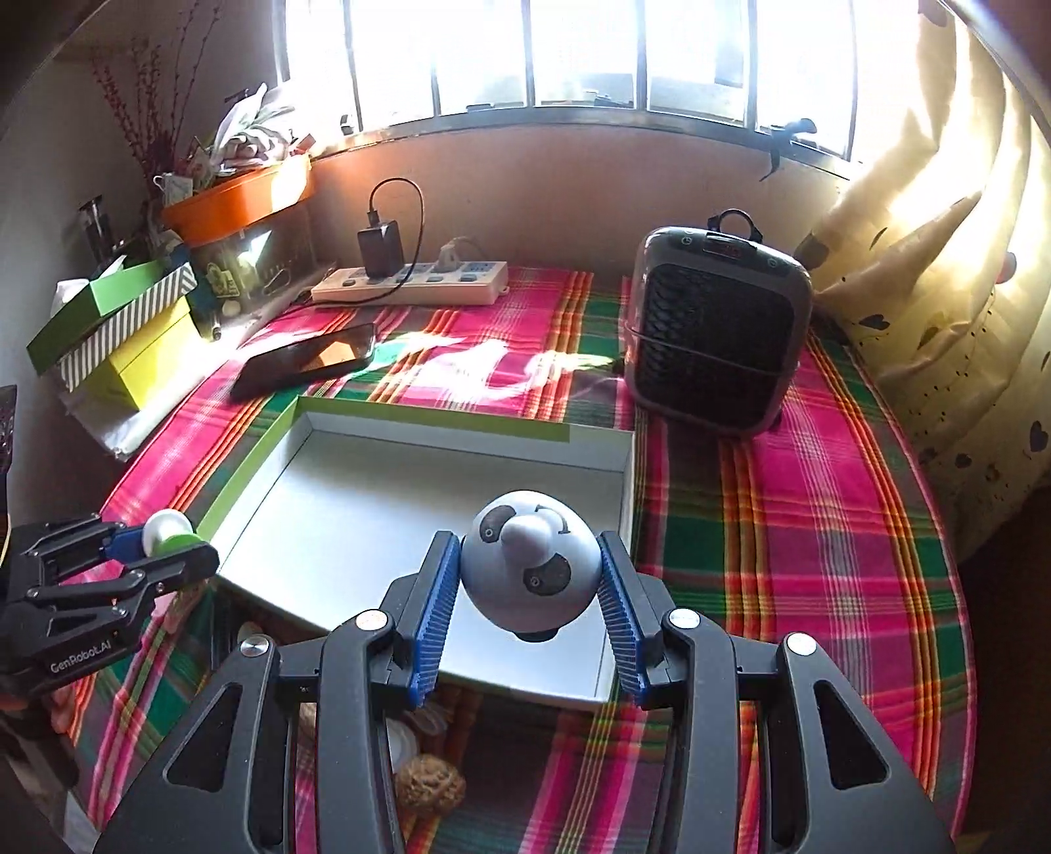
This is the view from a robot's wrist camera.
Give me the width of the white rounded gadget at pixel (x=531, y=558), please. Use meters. Somewhere near 0.040 meters.
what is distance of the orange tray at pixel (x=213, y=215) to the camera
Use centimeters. 37.0 centimeters, roughly.
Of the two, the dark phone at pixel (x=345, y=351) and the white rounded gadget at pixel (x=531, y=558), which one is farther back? It's the dark phone.
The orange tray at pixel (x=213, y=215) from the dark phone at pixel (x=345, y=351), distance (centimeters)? Roughly 34.4 centimeters in a straight line.
